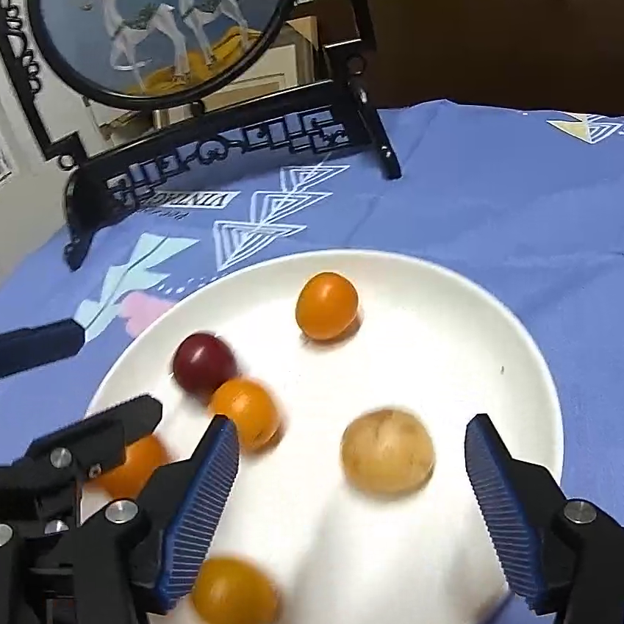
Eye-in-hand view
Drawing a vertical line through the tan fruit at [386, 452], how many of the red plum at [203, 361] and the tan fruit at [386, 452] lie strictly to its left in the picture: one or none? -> One.
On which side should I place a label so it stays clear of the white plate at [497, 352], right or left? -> Left.
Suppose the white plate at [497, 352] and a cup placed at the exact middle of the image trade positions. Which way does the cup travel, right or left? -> Right.
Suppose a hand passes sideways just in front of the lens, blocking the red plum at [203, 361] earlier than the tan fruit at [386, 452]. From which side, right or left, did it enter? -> Left.
